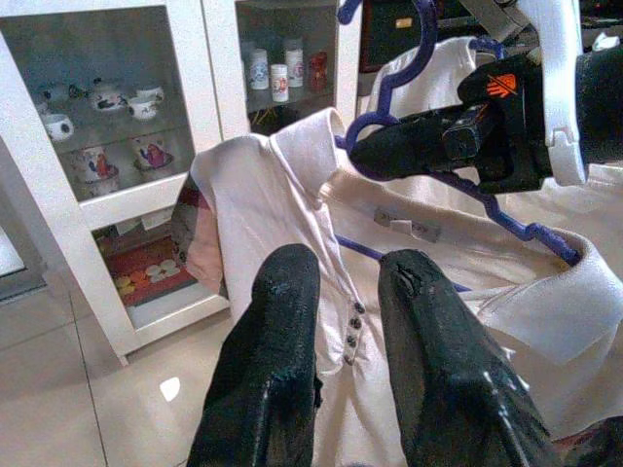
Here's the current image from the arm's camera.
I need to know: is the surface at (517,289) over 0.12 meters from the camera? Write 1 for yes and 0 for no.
1
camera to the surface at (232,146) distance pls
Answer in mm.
314 millimeters.
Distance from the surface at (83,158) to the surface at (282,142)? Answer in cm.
69.5 centimeters.
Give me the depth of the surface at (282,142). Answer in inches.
11.0 inches.
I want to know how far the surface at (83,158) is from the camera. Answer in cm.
80.2 centimeters.
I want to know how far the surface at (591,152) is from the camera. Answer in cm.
16.5 centimeters.
